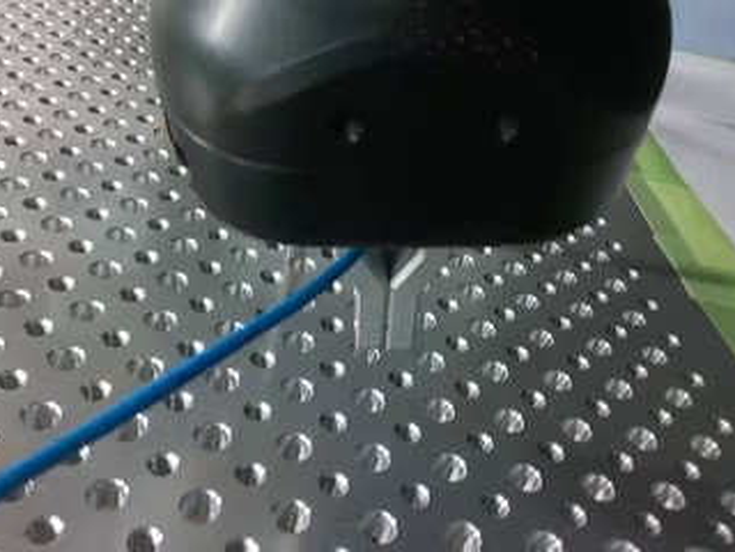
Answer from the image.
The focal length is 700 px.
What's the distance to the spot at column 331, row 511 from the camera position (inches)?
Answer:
6.2 in
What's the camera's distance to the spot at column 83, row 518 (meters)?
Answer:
0.141 m
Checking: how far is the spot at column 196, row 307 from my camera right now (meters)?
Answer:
0.208 m
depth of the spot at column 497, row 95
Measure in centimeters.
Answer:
7.7 cm
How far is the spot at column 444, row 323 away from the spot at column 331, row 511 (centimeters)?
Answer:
8.5 cm
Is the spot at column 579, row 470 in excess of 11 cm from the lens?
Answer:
yes
